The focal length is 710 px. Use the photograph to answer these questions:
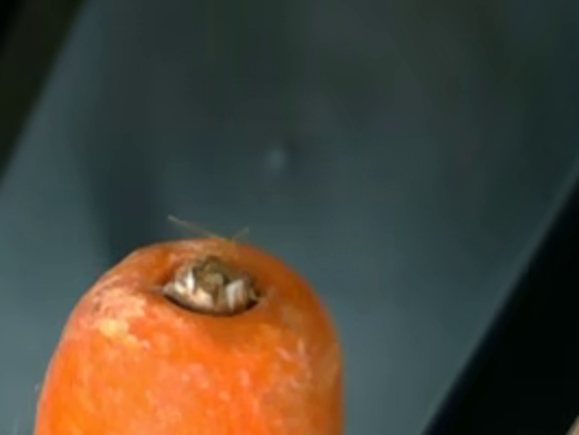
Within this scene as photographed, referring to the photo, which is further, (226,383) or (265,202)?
(265,202)

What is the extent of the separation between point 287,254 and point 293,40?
2.44 inches

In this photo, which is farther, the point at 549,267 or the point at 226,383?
the point at 549,267

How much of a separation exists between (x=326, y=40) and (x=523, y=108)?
0.205 feet

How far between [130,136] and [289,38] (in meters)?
0.05

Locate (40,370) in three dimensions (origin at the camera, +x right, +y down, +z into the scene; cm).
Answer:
(-7.5, 4.6, 20.4)

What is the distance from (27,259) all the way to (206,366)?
0.486 feet

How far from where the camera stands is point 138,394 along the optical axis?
66 millimetres

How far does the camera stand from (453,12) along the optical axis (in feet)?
0.70

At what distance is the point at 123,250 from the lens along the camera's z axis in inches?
8.04

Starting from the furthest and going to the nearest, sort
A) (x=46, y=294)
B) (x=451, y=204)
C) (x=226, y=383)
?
(x=451, y=204), (x=46, y=294), (x=226, y=383)

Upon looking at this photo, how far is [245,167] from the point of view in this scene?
20.8 cm

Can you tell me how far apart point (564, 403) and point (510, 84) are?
92mm

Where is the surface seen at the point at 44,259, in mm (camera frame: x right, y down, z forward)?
(-72, 12, 200)

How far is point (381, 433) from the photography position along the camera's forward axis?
231 mm

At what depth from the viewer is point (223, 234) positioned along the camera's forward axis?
21.0 cm

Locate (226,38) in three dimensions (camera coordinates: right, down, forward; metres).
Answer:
(-0.018, -0.050, 0.201)

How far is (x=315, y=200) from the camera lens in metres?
0.21

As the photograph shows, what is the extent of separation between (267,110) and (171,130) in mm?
28

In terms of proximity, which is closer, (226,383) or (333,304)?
(226,383)

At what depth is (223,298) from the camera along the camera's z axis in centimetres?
7.2

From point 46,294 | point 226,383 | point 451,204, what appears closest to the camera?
point 226,383

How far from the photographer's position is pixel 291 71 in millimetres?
206
